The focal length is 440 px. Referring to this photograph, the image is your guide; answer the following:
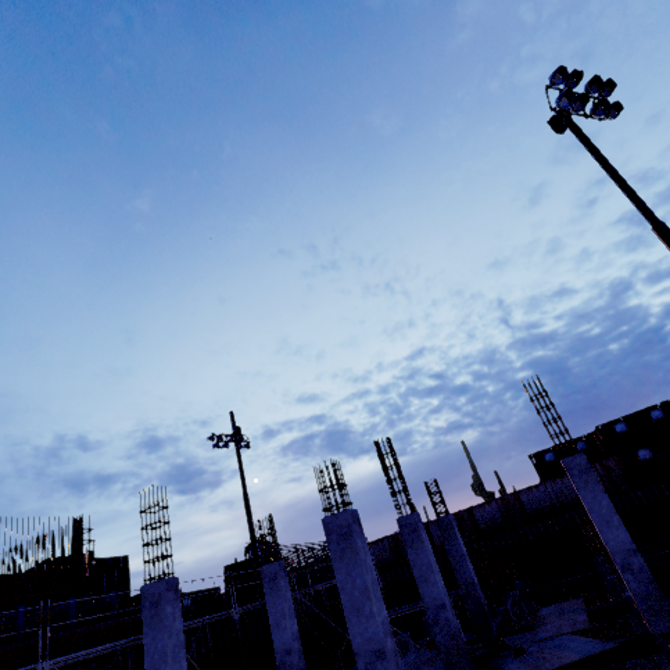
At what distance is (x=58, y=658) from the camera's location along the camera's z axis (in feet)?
38.1

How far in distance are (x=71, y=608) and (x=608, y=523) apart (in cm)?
1793

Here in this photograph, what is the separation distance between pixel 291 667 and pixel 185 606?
86.0 ft

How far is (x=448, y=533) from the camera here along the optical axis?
56.2 ft

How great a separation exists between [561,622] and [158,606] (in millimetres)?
12262

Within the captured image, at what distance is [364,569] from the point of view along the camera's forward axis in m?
8.53

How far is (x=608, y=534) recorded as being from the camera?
1105cm

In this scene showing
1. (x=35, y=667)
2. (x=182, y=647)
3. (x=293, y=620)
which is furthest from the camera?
(x=293, y=620)

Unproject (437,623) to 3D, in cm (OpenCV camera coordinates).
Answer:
(279, 785, 1194)

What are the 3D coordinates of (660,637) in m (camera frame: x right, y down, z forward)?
(7.41, 6.89, 9.99)

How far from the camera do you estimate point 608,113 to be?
1483 cm

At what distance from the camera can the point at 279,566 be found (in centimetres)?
1460

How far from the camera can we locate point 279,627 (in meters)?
13.7

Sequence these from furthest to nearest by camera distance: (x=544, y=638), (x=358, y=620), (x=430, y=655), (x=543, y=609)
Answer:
(x=543, y=609) > (x=430, y=655) > (x=544, y=638) > (x=358, y=620)

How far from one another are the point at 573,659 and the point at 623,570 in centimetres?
238

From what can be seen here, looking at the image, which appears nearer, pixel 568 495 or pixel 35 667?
pixel 35 667

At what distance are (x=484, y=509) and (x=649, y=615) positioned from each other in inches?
1108

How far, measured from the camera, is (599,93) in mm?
15082

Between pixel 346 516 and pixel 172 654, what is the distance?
5156 millimetres

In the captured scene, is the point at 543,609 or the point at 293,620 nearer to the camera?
the point at 293,620

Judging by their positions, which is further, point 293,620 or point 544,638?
point 293,620

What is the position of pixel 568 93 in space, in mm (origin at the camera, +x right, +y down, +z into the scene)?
(7311, -7522, 13970)

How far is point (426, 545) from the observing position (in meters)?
12.8
